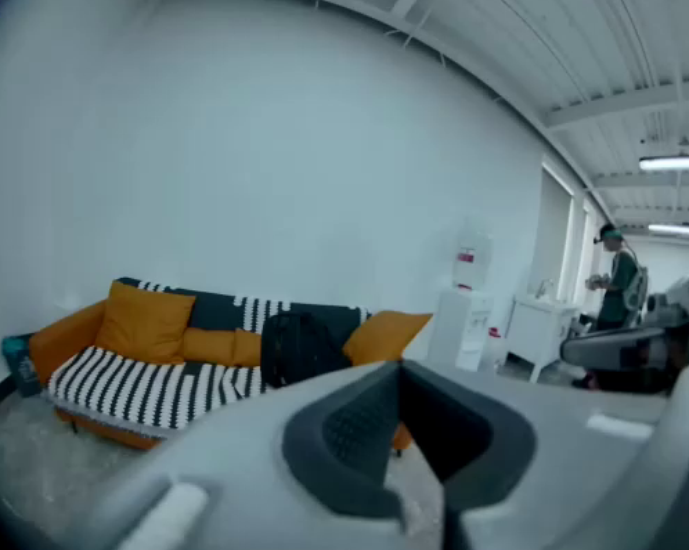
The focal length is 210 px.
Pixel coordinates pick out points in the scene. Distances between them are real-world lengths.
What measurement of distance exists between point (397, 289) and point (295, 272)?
2.227ft

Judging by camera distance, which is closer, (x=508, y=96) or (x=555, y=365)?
(x=508, y=96)

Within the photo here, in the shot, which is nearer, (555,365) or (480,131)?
(480,131)

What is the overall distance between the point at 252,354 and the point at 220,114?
131.9 centimetres

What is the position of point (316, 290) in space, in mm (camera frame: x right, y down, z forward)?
(-171, 96, 1279)

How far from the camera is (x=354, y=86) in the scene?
1.09 m

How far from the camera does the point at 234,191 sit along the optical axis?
1083mm

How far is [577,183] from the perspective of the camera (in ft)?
6.04

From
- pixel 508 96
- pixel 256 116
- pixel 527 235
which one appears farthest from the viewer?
pixel 527 235

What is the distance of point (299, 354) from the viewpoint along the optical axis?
2.654ft

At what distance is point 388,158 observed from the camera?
4.037 ft

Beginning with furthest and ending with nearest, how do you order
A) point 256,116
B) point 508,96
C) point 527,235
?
point 527,235, point 508,96, point 256,116

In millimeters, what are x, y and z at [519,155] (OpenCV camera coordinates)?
(1757, -1253, 1480)

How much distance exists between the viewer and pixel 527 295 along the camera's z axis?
5.971 ft

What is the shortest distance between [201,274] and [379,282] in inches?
41.95

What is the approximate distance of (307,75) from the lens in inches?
40.30

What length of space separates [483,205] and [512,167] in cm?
65.1

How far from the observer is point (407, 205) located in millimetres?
1315

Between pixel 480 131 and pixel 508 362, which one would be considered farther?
pixel 508 362

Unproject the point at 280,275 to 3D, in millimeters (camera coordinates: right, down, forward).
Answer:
(-370, 6, 1217)

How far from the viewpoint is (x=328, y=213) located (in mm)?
1219

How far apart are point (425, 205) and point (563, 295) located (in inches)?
126.03

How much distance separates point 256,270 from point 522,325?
7.987ft
